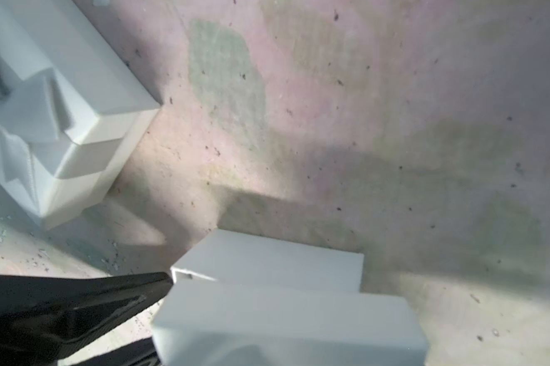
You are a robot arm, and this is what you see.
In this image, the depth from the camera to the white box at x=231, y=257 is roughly 120 millimetres.
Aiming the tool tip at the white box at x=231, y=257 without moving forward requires 23 millimetres left and 12 millimetres up.
